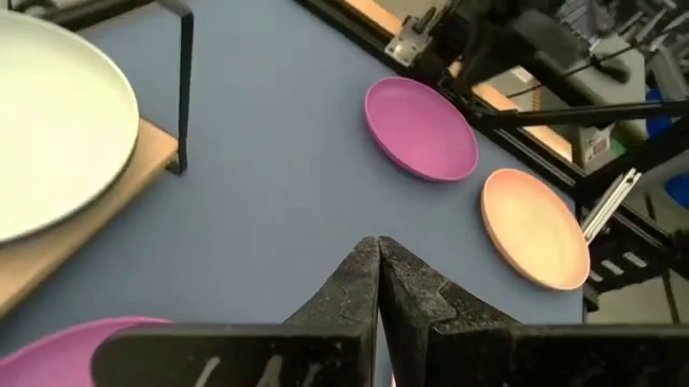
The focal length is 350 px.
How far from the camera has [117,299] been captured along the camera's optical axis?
272mm

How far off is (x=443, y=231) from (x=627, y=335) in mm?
430

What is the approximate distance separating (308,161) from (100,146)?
0.710ft

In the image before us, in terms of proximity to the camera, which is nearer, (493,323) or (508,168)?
(493,323)

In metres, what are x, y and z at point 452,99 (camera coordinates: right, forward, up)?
(0.186, 0.616, 0.173)

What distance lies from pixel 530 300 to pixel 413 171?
226mm

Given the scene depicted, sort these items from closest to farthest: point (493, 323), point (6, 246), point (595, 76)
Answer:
point (493, 323)
point (6, 246)
point (595, 76)

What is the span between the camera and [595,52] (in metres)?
0.888

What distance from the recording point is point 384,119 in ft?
1.697

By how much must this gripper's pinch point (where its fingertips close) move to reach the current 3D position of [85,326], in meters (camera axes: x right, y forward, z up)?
(-0.190, 0.127, -0.070)

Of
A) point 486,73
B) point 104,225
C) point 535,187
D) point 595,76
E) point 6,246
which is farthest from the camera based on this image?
point 595,76

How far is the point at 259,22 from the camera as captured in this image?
53.0 centimetres

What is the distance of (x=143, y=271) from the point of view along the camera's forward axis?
0.951 ft

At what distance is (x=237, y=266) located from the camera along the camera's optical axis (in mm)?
324

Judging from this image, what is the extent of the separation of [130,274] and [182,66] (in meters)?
0.174

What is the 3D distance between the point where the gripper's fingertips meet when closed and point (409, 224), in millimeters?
334

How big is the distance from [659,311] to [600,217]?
2.145 metres

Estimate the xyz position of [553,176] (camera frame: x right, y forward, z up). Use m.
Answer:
(0.375, 0.630, 0.036)

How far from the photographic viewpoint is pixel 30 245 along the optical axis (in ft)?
0.755

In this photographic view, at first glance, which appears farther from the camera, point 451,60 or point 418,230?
point 451,60

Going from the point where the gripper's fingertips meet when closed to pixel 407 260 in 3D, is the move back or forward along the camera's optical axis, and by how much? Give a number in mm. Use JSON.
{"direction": "back", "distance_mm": 23}

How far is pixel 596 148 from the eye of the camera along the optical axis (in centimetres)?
245.0

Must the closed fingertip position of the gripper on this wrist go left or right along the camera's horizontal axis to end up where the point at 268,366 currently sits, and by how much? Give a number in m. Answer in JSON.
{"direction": "left", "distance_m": 0.018}

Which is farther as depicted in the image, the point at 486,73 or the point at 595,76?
the point at 595,76

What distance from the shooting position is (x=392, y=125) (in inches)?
20.46

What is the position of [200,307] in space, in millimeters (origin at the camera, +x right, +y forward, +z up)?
(-124, 293, -94)

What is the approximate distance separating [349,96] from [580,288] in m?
0.441
